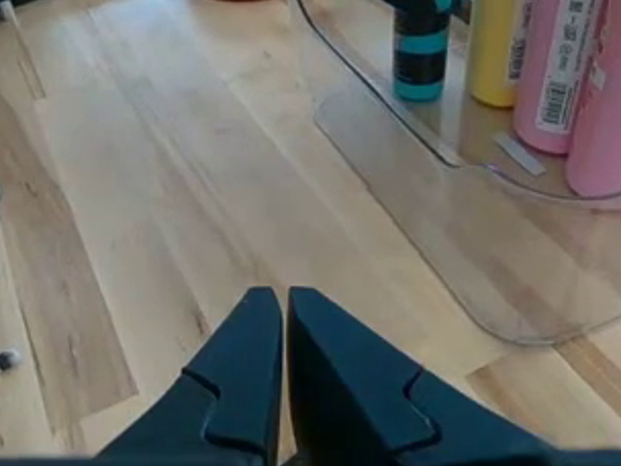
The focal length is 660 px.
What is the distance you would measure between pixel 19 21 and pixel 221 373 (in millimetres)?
601

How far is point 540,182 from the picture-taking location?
385 mm

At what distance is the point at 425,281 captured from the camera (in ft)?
1.136

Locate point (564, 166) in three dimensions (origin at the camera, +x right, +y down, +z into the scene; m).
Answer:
(0.141, -0.038, 0.389)

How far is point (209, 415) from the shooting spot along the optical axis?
6.3 centimetres

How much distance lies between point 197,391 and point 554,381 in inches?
10.56

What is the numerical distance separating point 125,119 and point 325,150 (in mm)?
148

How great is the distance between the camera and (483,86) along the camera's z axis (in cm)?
42.4

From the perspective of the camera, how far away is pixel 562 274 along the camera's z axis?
344 mm

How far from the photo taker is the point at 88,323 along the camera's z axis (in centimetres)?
33.8

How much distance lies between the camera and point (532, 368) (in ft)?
1.017

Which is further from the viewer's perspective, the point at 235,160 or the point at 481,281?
the point at 235,160

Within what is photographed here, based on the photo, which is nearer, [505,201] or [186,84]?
[505,201]

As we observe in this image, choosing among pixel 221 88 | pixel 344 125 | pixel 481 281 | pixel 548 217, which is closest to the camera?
pixel 481 281

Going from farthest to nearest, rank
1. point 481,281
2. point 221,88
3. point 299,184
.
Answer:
point 221,88 > point 299,184 > point 481,281

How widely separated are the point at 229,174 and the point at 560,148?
19.1cm

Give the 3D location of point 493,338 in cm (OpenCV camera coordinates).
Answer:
(8.3, 4.8, 32.1)

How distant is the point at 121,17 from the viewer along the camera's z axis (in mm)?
561

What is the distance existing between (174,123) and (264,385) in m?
0.400

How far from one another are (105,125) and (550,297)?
1.001ft

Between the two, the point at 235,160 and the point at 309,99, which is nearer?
the point at 235,160

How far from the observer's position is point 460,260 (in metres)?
0.353

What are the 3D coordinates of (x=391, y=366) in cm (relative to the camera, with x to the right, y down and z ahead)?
(0.9, 1.5, 7.7)
